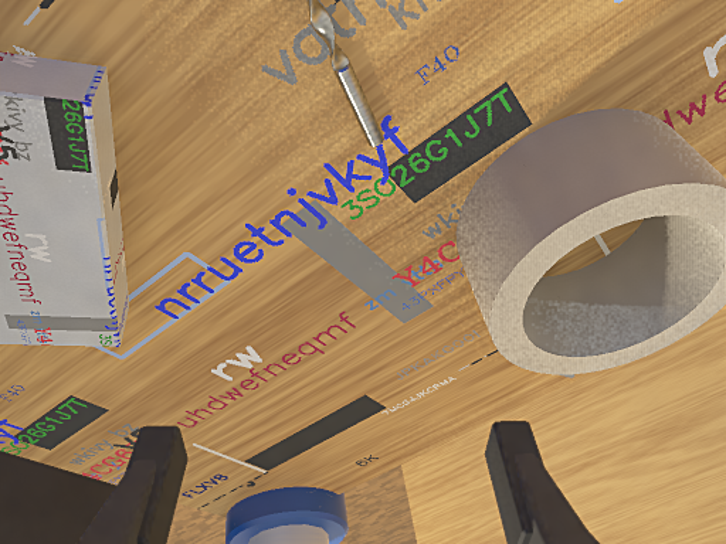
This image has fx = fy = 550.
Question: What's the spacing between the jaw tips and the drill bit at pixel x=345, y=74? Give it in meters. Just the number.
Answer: 0.114

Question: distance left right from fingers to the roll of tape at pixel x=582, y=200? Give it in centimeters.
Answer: 7.8 right

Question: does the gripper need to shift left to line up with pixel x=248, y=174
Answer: yep

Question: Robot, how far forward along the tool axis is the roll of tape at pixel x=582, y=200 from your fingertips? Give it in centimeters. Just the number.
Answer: 8.2

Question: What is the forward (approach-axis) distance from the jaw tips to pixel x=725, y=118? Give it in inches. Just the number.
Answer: 5.2

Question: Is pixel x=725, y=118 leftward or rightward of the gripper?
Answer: right

